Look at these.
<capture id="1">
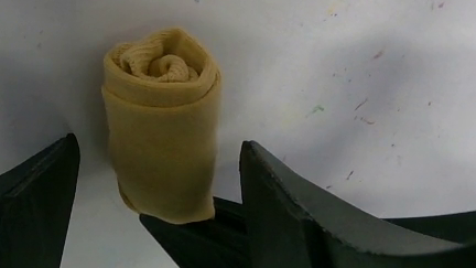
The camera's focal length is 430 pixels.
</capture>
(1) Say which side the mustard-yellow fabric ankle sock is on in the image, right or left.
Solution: left
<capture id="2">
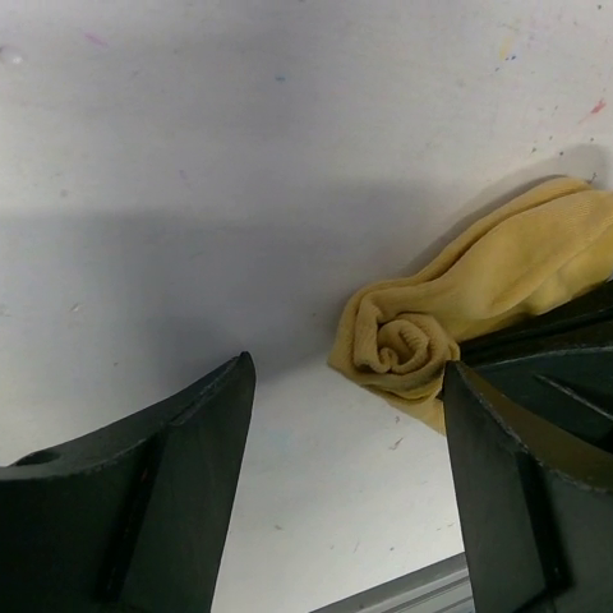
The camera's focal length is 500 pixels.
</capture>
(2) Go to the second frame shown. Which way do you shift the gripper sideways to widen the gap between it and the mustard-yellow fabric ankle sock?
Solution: left
